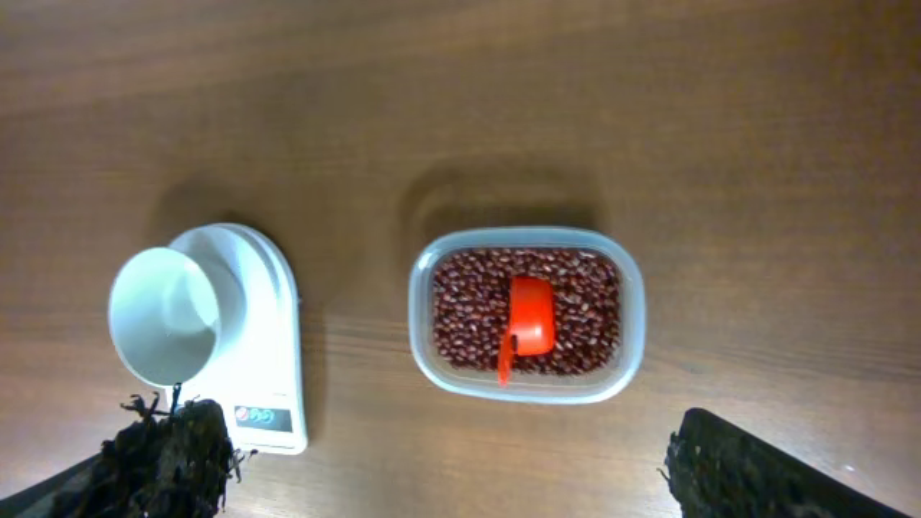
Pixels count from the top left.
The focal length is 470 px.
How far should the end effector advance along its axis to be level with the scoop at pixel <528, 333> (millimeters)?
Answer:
approximately 204mm
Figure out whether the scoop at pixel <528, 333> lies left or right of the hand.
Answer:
right
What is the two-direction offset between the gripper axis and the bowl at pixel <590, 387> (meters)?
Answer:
0.089m right, then 0.139m down
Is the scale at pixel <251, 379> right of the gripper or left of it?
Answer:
left
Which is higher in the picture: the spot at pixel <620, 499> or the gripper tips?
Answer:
the gripper tips
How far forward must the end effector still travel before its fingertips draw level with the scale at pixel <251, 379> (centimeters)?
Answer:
approximately 28.2cm
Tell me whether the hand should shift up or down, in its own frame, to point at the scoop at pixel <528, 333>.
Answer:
down
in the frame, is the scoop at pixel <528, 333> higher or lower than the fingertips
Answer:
higher
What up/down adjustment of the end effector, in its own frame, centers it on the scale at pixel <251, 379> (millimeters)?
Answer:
218mm down
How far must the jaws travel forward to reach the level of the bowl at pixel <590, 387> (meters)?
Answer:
approximately 0.178m
